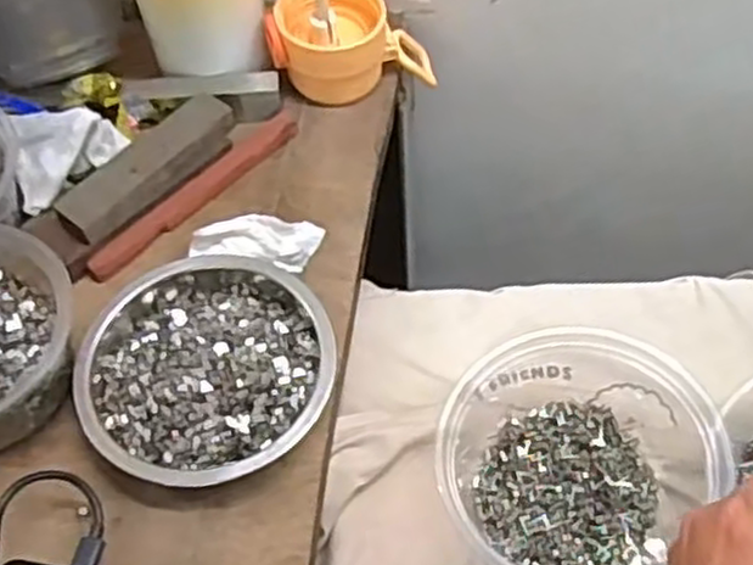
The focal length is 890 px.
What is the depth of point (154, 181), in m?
0.49
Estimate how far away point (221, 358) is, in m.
0.43
